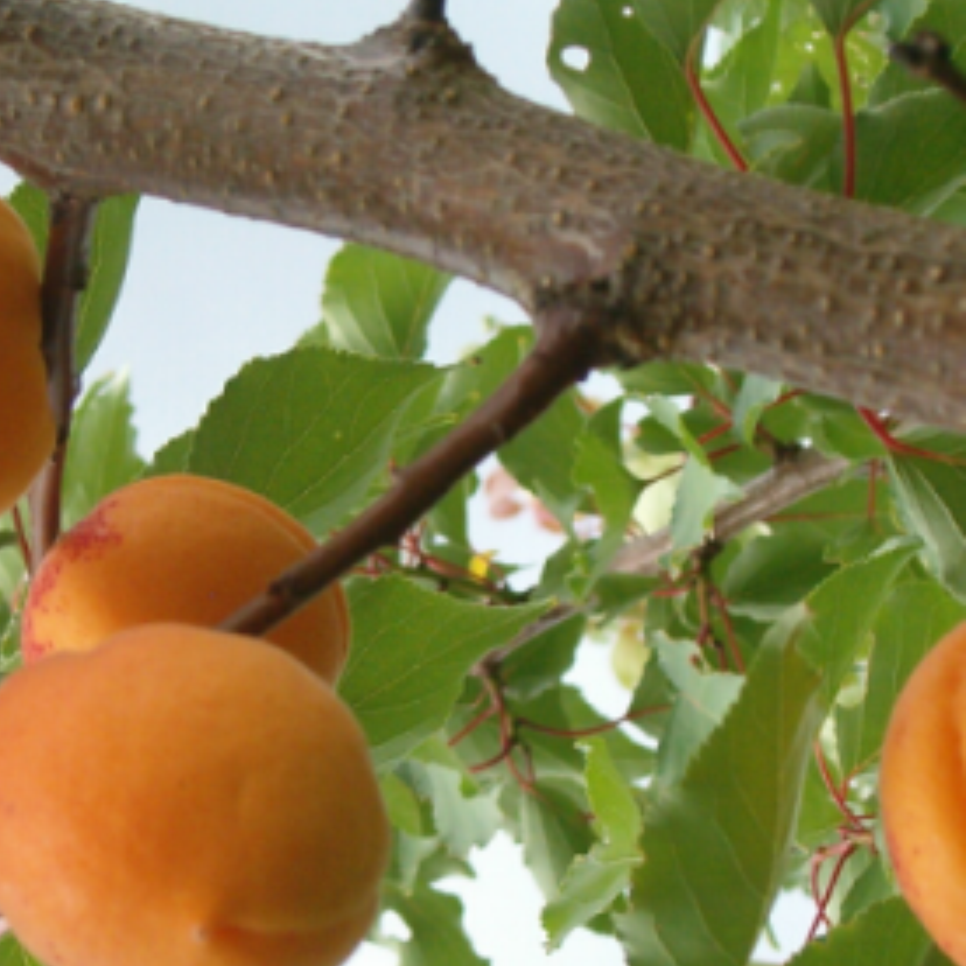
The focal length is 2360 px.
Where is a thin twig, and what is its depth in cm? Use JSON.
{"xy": [439, 467], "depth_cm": 27.2}
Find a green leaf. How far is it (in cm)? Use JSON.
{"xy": [722, 841], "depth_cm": 30.6}
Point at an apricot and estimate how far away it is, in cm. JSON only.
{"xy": [176, 820], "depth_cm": 25.8}
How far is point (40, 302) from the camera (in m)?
0.34
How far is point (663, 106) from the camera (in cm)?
37.1
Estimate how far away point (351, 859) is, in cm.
26.4
